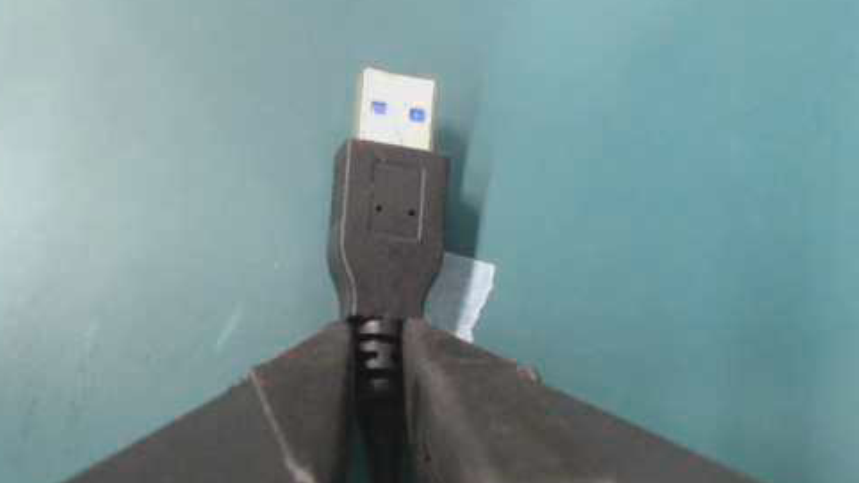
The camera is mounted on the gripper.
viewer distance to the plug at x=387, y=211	0.159 m
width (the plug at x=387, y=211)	0.015 m
